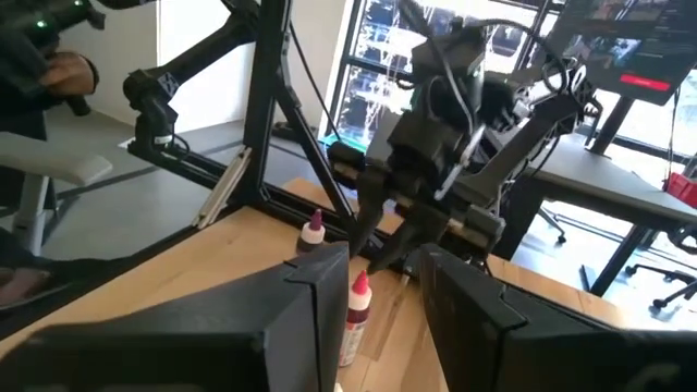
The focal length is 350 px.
Along the camera's viewing axis, the red-capped bottle at (x=356, y=310) is 0.352 m out.
The dark-capped bottle at (x=314, y=231) lies at a distance from the red-capped bottle at (x=356, y=310) of about 0.121 m.
From where the picture was taken, the dark-capped bottle at (x=314, y=231) is about 0.435 m away.
Measured point to point, the spot at (x=634, y=141) and the spot at (x=351, y=50) are 2.526 m apart.
